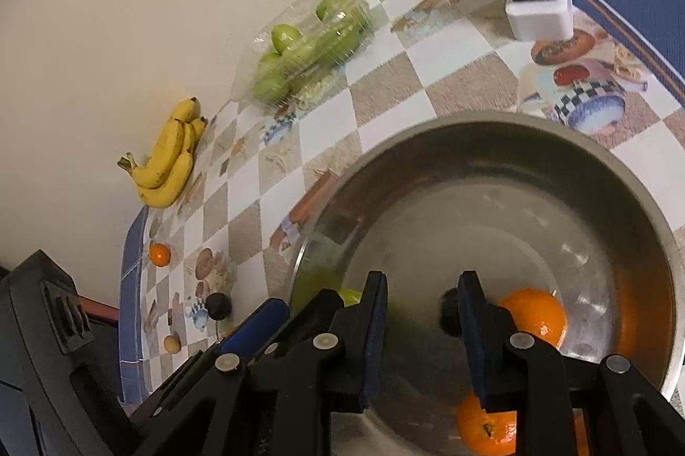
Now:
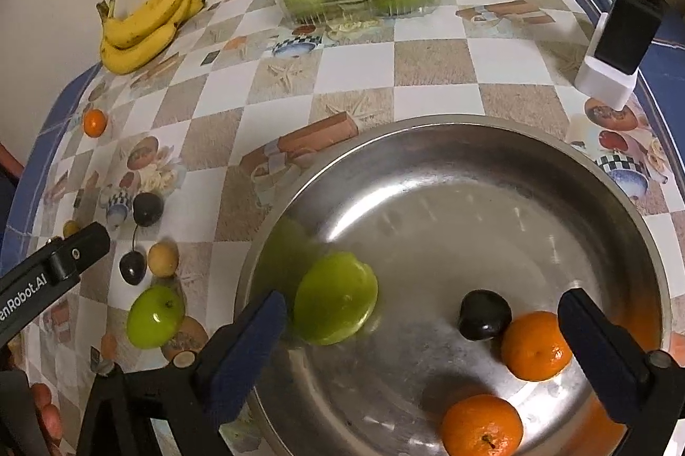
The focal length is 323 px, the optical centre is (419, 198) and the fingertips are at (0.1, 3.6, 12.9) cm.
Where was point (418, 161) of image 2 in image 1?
[387, 188]
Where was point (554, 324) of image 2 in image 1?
[541, 299]
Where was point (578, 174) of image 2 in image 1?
[528, 134]
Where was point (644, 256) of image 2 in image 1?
[624, 191]
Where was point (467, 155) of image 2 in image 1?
[428, 162]
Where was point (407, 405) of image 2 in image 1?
[437, 405]
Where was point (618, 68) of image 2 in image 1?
out of view
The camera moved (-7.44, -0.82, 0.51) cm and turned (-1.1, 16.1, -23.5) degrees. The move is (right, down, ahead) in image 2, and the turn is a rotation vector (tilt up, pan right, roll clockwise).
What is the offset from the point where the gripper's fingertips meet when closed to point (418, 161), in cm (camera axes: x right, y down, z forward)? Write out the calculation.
In image 1: (387, 188)
Lens distortion: small
With the camera's turn undone = (387, 188) rotated by (1.1, -16.1, 23.5) degrees = (301, 149)
Parallax in x = 301 − 418 = -117 px
Pixels from centre = 301 − 419 = -118 px
Depth = (focal length × move right − pixels from centre × move ahead) ÷ parallax = (323 × (-7.44) − (-118) × 0.51) ÷ (-117) = (-2403.12 − (-60.18)) ÷ (-117) = -2342.94 ÷ (-117) = 20.0 cm
Right of the camera = (x − centre x) × depth ÷ focal length = (418 − 419) × 20.0 ÷ 323 = -0.1 cm
Down from the camera = (y − centre y) × depth ÷ focal length = (161 − 198) × 20.0 ÷ 323 = -2.3 cm
From the fingertips = (right, down, depth) − fingertips = (-0.1, -2.3, 20.0) − (0.1, 3.6, 12.9) = (-0.2, -5.9, 7.1) cm
Is that point where the fingertips would close? no
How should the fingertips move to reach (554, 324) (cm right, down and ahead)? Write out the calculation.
In image 1: (541, 299)
Lens distortion: too large to triangulate
Depth by eye ≈ 13.6 cm
Right of the camera ≈ 6.5 cm
Down from the camera ≈ 6.0 cm
From the fingertips = (right, down, depth) − fingertips = (6.5, 6.0, 13.6) − (0.1, 3.6, 12.9) = (6.4, 2.4, 0.7) cm
Is that point where the fingertips would close? no
